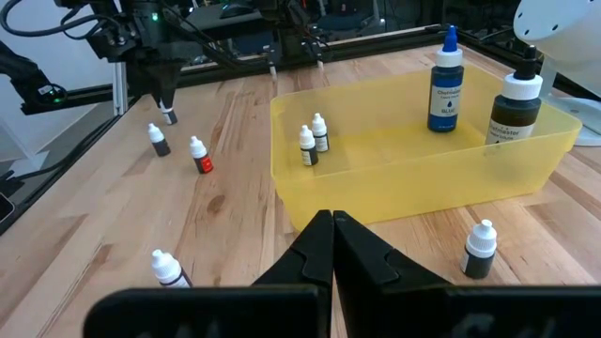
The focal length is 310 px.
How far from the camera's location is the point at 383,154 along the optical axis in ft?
1.192

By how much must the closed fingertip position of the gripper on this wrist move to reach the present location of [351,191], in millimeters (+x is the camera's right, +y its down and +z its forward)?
(30, -1, 142)

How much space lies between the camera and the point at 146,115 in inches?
24.15

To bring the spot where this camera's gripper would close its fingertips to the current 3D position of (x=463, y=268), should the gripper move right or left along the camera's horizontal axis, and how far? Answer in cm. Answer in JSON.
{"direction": "right", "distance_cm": 10.6}

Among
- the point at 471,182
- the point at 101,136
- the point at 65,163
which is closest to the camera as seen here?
the point at 471,182

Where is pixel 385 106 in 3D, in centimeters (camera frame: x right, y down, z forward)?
(10.7, -8.2, 39.6)

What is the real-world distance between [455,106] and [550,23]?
11.3 cm

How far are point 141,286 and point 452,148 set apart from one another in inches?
13.68

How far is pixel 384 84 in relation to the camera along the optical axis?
1.256 feet

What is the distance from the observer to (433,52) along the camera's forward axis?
0.651 meters

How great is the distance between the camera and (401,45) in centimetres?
70.2

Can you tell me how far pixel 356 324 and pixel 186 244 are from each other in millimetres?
257

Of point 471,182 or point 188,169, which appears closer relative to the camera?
point 471,182

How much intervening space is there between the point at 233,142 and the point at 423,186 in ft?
0.956

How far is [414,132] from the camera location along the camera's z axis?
39.3 centimetres

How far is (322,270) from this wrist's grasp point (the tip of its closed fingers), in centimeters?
4.6

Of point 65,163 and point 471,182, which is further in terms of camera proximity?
point 65,163

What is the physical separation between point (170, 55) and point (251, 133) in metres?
0.162

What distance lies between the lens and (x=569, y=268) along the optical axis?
212mm

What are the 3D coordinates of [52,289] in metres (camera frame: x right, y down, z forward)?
(-0.230, 0.110, 0.278)

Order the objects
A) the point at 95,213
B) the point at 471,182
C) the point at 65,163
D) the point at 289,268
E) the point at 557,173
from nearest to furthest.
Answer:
the point at 289,268 < the point at 471,182 < the point at 557,173 < the point at 95,213 < the point at 65,163

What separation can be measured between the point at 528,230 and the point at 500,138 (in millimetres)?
84

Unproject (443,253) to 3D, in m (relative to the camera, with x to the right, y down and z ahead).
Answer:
(0.111, 0.065, 0.239)

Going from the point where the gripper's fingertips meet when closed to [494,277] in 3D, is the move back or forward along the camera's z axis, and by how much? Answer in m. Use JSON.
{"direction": "forward", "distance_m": 0.106}

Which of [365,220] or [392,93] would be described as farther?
[392,93]

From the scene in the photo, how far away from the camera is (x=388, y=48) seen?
2.308 feet

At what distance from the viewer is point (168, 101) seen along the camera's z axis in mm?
511
